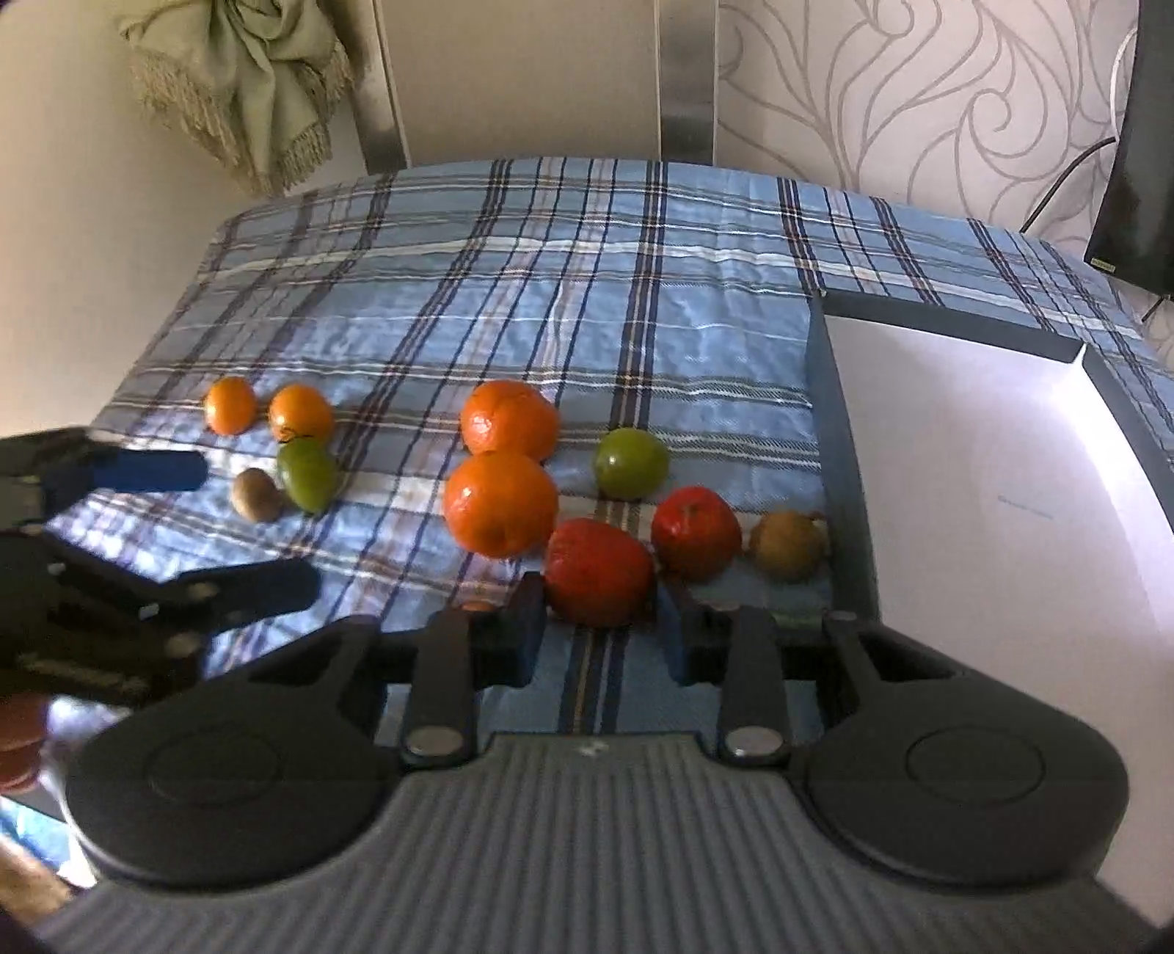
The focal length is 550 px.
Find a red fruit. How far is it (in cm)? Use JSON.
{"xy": [601, 571], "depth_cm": 13.5}
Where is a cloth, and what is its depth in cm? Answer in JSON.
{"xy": [250, 78], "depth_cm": 35.7}
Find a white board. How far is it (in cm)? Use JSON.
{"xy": [1025, 541], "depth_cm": 17.2}
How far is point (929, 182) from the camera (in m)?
0.476
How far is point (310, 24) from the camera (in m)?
0.357
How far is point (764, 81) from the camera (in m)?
0.448
